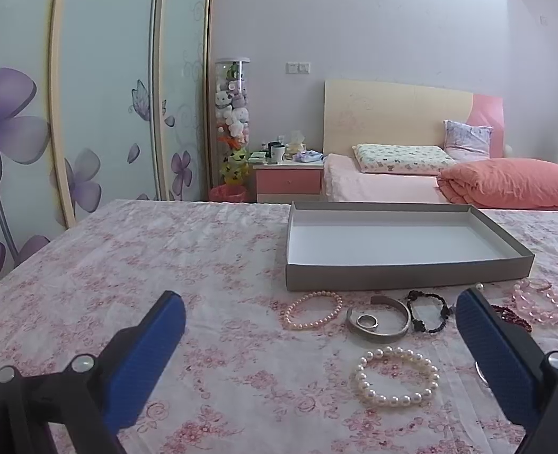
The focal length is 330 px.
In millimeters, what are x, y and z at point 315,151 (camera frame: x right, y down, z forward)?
(257, -536, 2279)

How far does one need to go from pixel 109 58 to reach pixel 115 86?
0.130m

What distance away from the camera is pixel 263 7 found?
2.024m

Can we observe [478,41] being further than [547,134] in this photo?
No

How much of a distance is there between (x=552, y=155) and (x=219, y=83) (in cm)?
302.8

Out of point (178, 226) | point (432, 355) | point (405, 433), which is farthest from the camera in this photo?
point (178, 226)

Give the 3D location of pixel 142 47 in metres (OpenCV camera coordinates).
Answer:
(-0.692, -0.839, 1.304)

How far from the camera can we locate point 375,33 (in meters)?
2.030

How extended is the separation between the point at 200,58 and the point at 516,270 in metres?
2.301

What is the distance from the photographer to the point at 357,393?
0.748ft

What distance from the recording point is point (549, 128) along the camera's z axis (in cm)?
211.6

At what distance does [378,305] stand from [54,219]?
957 millimetres

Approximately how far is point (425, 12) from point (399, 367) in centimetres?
261.0

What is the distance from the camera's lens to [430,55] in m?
2.039

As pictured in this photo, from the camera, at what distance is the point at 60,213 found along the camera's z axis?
0.865 m

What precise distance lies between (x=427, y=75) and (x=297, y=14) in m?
1.102

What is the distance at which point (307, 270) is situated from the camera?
0.350 meters

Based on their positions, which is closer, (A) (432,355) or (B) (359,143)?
(A) (432,355)

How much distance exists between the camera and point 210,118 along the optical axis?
2361 millimetres

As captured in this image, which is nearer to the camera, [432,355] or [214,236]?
[432,355]

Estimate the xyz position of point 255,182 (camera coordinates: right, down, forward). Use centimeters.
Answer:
(-16.9, -30.8, 227.1)

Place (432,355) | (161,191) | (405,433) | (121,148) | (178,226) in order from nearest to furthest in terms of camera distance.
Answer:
(405,433), (432,355), (178,226), (121,148), (161,191)

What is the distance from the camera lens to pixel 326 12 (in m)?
2.004
